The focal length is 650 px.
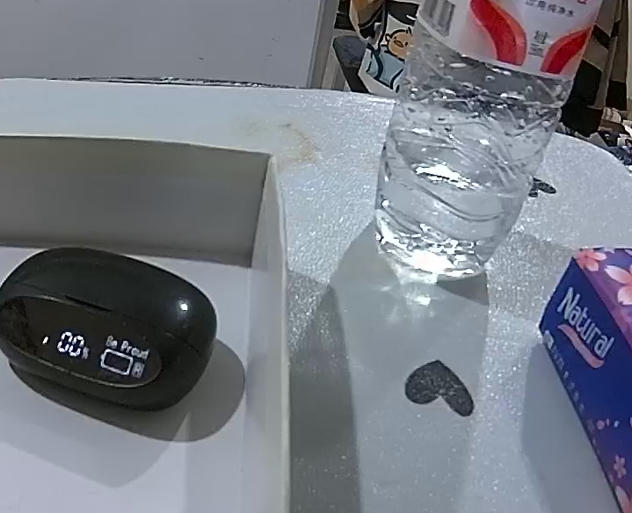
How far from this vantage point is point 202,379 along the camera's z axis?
0.709ft

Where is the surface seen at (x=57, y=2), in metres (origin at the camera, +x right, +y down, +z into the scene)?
(-0.391, -0.418, 0.922)

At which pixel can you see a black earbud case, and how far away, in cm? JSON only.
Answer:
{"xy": [104, 329], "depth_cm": 19.1}

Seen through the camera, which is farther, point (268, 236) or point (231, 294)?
point (231, 294)

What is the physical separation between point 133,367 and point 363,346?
9.2cm

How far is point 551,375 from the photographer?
25.1 cm

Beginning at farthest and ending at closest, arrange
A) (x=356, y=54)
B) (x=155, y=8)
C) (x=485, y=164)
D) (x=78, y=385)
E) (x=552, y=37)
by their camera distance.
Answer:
(x=356, y=54) → (x=155, y=8) → (x=485, y=164) → (x=552, y=37) → (x=78, y=385)

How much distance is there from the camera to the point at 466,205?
0.26 meters

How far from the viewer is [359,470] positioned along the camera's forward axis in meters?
0.20

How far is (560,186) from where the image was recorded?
377mm

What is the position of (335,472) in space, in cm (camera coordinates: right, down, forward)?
(0.7, 6.8, 19.8)

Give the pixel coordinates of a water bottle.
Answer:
(497, 44)

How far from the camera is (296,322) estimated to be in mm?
247

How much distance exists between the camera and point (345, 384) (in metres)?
0.23

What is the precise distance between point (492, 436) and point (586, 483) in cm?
4.0

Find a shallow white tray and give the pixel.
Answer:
(273,343)

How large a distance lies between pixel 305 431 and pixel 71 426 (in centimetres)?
7.6

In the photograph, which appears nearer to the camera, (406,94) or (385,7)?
(406,94)

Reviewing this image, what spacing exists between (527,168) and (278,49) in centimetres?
85.6

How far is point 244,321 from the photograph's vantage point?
24.1 cm
